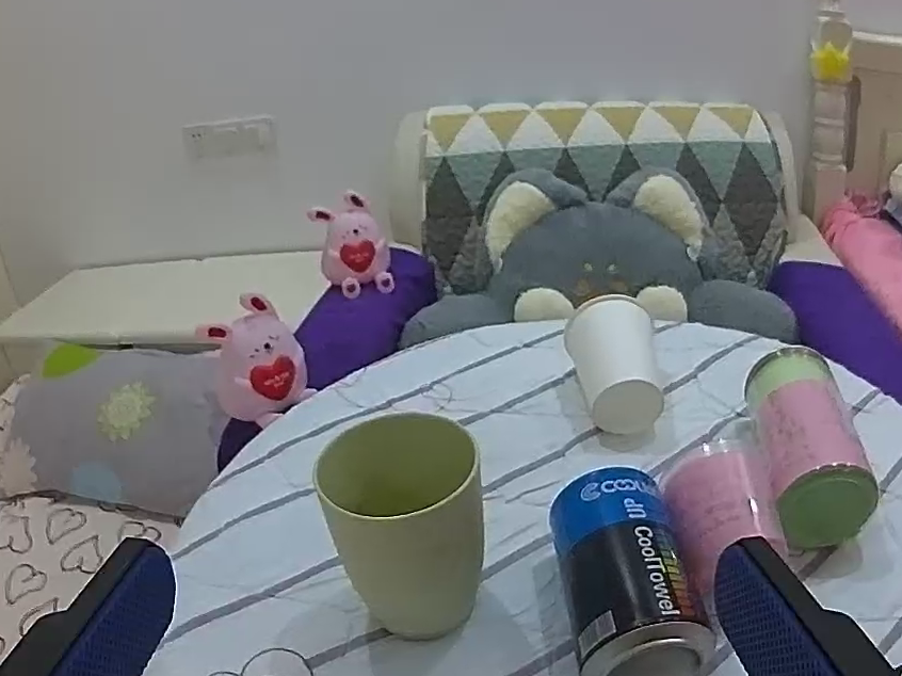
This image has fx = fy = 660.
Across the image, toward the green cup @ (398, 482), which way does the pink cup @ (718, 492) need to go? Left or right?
Left.
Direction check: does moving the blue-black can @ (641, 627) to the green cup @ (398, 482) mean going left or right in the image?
Left.
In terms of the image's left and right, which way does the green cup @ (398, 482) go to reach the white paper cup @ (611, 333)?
Right.
